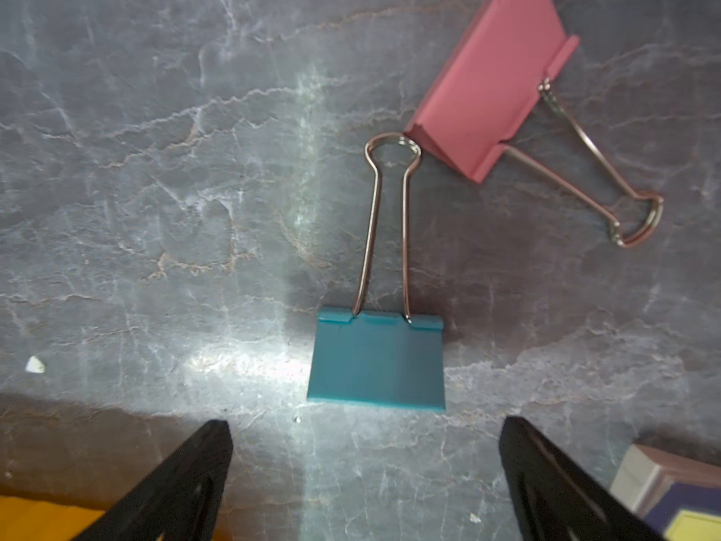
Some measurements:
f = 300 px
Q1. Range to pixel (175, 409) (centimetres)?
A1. Approx. 14.6 cm.

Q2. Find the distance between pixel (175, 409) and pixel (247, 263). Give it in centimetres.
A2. Approx. 7.9 cm.

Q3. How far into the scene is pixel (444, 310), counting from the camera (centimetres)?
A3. Approx. 12.8 cm.

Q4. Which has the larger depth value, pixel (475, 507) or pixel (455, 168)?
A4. Pixel (475, 507).

